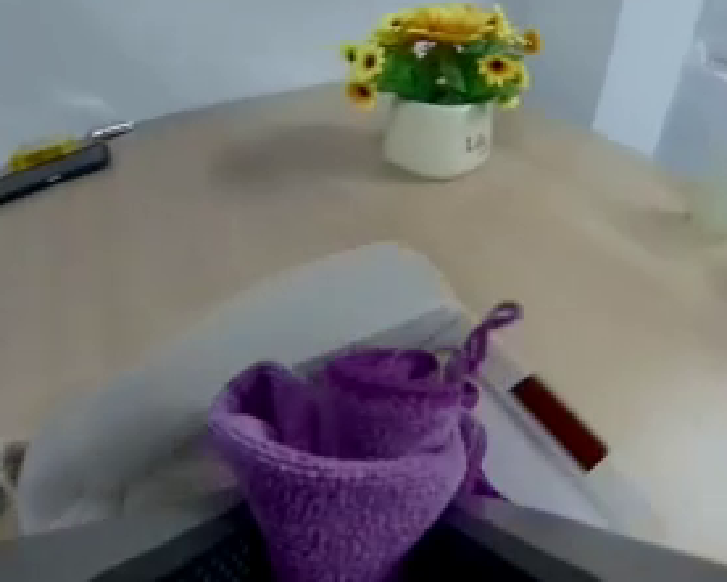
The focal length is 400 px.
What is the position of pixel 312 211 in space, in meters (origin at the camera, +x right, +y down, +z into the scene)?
(-0.047, -0.073, 0.359)

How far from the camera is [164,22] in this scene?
522 mm

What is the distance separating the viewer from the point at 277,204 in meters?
0.370

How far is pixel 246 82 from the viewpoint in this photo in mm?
653

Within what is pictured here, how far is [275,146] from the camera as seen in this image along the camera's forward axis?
0.483m

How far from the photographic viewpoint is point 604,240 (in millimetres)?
334

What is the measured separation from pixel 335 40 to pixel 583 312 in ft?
2.261

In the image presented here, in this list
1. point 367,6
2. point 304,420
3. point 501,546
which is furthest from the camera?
point 367,6

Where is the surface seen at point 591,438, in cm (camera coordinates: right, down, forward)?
(7.5, 4.8, 11.6)

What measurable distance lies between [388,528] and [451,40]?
0.379 meters

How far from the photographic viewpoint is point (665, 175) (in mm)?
460

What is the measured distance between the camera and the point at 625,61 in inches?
31.30

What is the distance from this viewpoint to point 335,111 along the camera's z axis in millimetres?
585

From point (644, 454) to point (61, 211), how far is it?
1.807ft

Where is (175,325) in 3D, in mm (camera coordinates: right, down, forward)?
(-127, 23, 251)

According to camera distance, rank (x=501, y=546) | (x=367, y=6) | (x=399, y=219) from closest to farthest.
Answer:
(x=501, y=546) < (x=399, y=219) < (x=367, y=6)

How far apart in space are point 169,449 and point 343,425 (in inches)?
2.80

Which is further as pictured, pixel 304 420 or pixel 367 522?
pixel 304 420

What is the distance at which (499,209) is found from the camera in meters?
0.367

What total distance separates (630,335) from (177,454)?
28.0 cm

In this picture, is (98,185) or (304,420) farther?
(98,185)

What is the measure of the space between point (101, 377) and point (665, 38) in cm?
137.5

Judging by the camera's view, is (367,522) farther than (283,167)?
No
